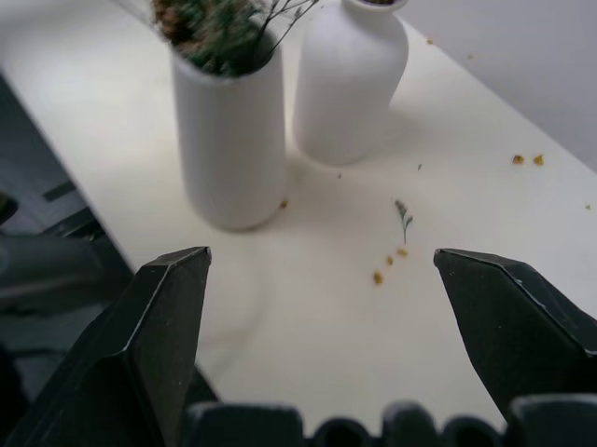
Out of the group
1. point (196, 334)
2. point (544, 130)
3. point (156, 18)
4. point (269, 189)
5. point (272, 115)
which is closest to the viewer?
point (196, 334)

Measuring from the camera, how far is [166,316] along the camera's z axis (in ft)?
0.230

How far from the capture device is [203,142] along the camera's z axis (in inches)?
8.37

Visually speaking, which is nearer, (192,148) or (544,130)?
(192,148)

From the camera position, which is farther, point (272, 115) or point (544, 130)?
point (544, 130)

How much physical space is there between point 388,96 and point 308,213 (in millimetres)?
111

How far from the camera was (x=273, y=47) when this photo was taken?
19.6 centimetres

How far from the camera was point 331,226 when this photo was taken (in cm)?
30.7

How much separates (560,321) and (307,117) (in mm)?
258

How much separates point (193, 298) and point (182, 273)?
0.039ft

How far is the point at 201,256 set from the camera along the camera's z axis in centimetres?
9.6

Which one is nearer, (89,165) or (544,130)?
(89,165)

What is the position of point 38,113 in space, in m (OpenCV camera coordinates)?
(-0.225, -0.097, 0.318)

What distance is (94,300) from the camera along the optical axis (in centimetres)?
48.1

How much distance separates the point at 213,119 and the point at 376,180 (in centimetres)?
18.2

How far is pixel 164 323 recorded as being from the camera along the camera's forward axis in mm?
70

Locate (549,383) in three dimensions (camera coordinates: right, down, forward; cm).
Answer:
(4.4, 2.8, 6.3)

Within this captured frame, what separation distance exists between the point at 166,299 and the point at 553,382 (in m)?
0.070

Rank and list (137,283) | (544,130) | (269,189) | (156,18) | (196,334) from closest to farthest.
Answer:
(137,283) < (196,334) < (156,18) < (269,189) < (544,130)

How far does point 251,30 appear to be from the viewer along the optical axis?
0.581 ft

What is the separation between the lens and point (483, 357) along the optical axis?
0.263ft

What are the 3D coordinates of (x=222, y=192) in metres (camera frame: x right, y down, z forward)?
(-0.049, -0.021, 0.249)

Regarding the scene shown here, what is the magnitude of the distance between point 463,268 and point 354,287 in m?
0.200
